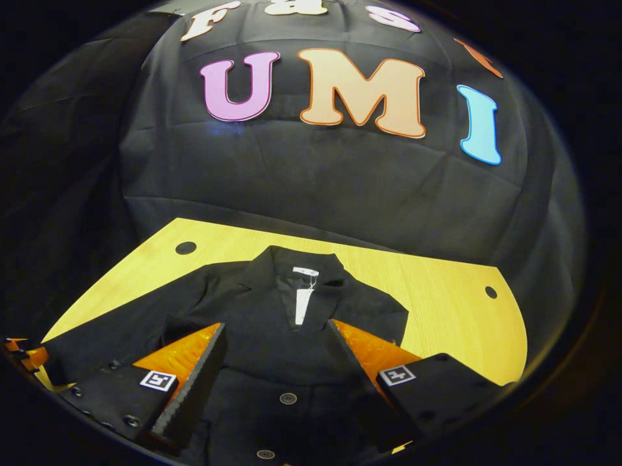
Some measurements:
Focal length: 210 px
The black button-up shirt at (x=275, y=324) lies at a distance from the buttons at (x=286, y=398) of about 13.7 centimetres.
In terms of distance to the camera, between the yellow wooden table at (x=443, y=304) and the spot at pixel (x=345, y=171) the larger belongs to the spot at pixel (x=345, y=171).
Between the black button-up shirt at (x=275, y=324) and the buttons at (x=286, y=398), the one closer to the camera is the buttons.
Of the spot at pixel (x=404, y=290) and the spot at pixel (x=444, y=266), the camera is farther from the spot at pixel (x=444, y=266).
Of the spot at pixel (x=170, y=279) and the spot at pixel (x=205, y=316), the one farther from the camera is the spot at pixel (x=170, y=279).
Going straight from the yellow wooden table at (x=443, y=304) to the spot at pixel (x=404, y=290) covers 10.5 centimetres.
